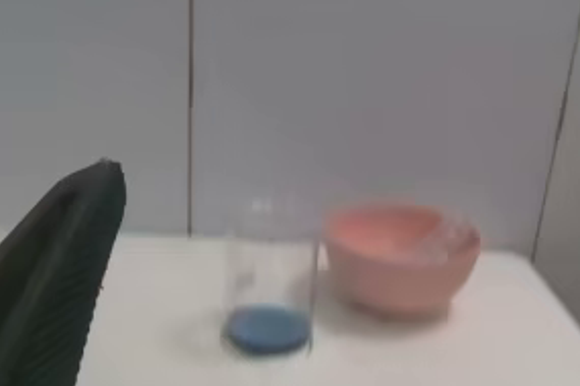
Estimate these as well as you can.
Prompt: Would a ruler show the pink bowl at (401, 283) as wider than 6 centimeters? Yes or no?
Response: Yes

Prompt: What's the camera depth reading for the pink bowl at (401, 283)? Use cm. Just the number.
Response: 56.0

